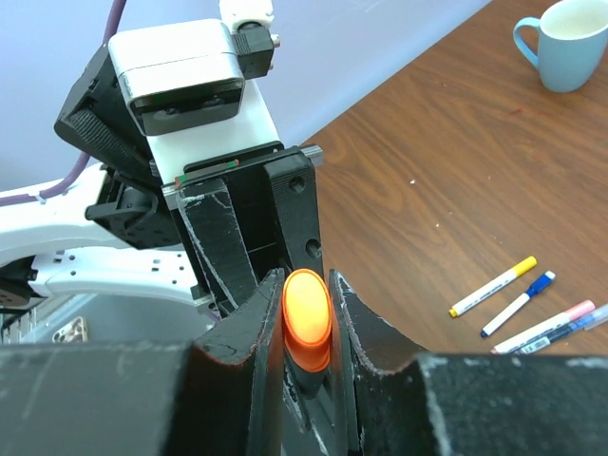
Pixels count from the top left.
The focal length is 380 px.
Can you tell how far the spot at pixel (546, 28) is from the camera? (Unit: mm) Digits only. 501
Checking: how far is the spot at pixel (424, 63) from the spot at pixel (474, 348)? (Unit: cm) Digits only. 52.1
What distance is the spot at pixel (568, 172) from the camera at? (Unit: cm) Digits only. 49.8
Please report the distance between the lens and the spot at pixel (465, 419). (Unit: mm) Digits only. 31
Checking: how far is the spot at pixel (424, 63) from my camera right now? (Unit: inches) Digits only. 27.4
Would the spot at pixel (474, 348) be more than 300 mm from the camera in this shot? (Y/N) Y
